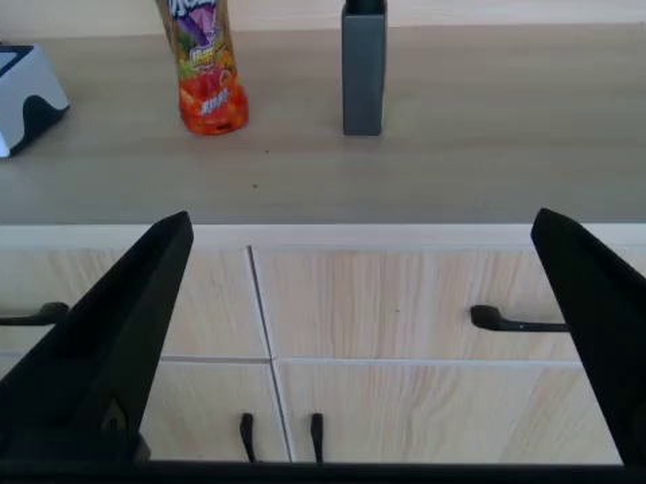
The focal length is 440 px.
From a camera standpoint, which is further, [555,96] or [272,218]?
[555,96]

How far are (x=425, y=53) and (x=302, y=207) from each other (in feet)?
1.067

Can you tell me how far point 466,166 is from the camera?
0.355 meters

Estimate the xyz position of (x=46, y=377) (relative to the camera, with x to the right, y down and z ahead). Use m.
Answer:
(-0.045, 0.022, 0.072)

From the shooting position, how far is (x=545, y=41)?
546 mm

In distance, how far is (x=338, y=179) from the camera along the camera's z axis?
0.350m

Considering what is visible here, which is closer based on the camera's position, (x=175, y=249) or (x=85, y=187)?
(x=175, y=249)

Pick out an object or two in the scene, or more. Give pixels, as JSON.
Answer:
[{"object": "drawers", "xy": [417, 348]}]

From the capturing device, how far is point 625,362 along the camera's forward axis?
3.33 inches

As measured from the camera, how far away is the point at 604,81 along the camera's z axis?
45.6cm

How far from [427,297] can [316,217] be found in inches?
4.34

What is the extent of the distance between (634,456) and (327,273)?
0.859 ft

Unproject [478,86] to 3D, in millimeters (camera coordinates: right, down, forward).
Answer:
(165, -165, 459)

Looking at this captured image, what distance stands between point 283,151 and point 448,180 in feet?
0.468

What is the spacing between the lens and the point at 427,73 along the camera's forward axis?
48.6cm

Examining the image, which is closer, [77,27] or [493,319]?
[493,319]

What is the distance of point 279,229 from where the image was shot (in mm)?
315

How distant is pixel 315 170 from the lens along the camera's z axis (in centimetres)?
36.1
